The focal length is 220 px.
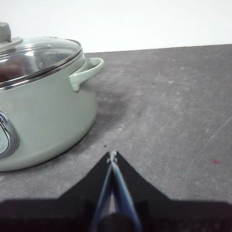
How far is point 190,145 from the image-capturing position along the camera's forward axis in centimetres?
32.4

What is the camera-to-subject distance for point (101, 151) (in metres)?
0.343

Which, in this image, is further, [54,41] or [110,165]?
[54,41]

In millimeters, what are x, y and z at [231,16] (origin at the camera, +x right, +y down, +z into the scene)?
(342, -296, 652)

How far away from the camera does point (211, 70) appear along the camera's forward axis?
541mm

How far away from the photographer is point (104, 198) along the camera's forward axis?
97 millimetres

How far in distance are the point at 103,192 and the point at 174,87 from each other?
17.11 inches

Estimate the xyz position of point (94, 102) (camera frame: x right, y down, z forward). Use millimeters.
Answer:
(-37, -24, 371)

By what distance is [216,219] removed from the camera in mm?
53

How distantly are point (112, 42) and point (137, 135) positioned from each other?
0.549 m

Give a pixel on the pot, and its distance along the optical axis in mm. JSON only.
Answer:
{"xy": [41, 116], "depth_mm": 282}

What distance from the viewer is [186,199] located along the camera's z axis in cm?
24.9

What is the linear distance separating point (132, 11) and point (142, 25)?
5.7 cm

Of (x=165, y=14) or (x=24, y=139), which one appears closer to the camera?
(x=24, y=139)

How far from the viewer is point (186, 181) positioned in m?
0.270

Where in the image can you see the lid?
(32, 55)

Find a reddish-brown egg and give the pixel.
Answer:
[3, 72]

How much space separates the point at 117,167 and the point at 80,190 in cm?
2.7

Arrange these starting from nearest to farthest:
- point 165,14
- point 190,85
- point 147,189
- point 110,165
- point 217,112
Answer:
point 147,189, point 110,165, point 217,112, point 190,85, point 165,14

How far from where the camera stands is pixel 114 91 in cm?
52.5
